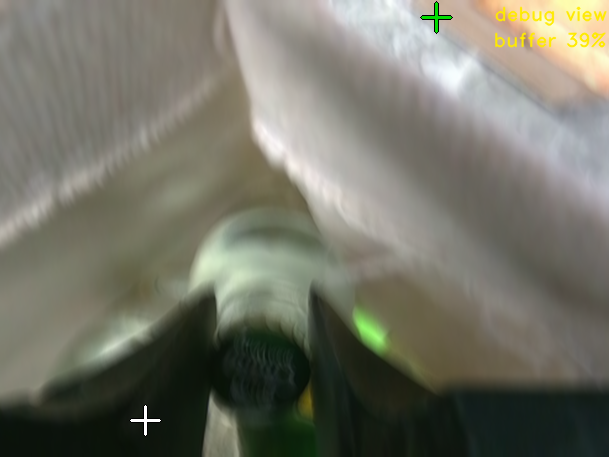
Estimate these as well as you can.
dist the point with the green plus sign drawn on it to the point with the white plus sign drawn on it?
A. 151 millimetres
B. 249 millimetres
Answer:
B
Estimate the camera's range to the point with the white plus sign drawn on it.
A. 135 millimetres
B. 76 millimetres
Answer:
B
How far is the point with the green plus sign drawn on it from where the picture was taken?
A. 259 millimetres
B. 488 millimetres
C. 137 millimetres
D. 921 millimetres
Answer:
A
